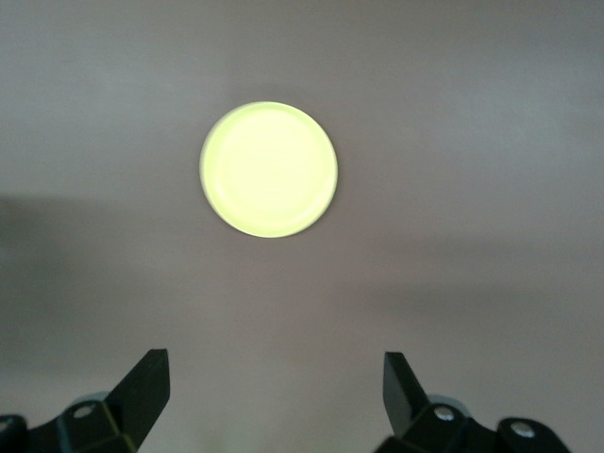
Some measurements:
Say whether the spot at pixel <517, 371> is located less than 100 centimetres from the camera that shot this. Answer yes or no. yes
Between the spot at pixel <412, 154> and the spot at pixel <483, 433>, how far is it? Roughly is fine. roughly 46 centimetres
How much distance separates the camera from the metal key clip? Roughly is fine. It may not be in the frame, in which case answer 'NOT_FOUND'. NOT_FOUND
